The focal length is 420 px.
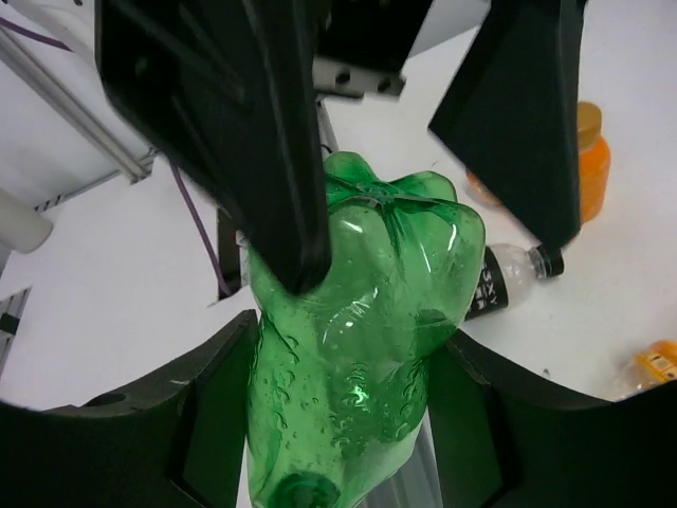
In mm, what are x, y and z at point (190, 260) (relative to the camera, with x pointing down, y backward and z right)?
(6, -612, -225)

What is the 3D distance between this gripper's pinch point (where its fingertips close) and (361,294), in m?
0.05

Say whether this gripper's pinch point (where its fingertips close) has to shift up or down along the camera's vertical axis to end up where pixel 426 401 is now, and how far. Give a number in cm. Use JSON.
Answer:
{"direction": "down", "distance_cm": 2.2}

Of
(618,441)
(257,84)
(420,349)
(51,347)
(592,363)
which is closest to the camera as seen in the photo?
(618,441)

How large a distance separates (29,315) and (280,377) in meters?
0.77

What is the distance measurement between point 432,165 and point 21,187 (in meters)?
0.85

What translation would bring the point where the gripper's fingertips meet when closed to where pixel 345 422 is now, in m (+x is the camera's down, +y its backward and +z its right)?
(0.020, 0.040, 0.002)

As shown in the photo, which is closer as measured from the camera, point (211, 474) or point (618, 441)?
point (618, 441)

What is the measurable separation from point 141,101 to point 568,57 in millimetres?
135

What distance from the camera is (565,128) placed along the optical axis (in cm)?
13.9

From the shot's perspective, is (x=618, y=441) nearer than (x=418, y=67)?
Yes

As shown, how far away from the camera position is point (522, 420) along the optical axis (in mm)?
62

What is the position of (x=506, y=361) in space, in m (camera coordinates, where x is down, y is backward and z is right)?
(0.024, -0.097, 0.038)

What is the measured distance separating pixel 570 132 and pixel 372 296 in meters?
0.10

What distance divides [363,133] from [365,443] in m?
0.58

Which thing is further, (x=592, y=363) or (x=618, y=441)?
(x=592, y=363)

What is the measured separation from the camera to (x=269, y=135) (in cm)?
8.4

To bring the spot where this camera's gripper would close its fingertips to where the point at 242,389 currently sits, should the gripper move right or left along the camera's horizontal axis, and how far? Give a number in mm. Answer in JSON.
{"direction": "left", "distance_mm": 28}

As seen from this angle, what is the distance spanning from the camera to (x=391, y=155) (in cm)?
58.6

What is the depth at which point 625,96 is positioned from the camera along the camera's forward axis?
49.5cm

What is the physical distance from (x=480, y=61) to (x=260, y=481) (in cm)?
16.7

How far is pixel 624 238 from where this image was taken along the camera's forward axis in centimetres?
39.9

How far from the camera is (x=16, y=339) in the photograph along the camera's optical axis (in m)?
0.66

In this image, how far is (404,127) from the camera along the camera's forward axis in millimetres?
608

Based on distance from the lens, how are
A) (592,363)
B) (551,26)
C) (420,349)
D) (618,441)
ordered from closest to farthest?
(618,441) < (420,349) < (551,26) < (592,363)

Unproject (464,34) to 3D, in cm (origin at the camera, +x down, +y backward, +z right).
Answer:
(-37.0, -68.7, 20.2)

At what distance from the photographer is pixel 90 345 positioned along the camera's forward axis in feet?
1.94
